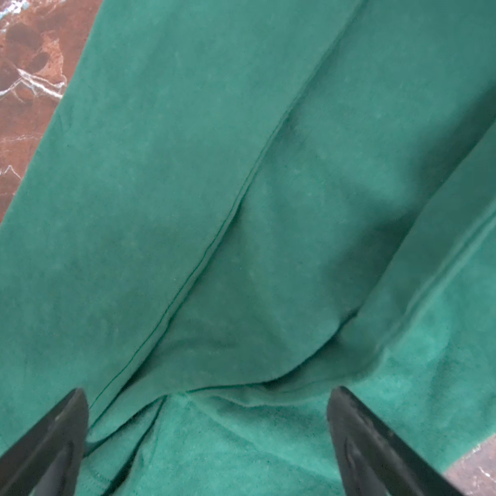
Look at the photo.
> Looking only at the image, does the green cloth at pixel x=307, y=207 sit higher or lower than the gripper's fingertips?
higher
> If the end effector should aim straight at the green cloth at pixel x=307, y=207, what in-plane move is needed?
right: 4.9cm and up: 4.3cm
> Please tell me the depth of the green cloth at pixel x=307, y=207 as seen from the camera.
about 13.5cm
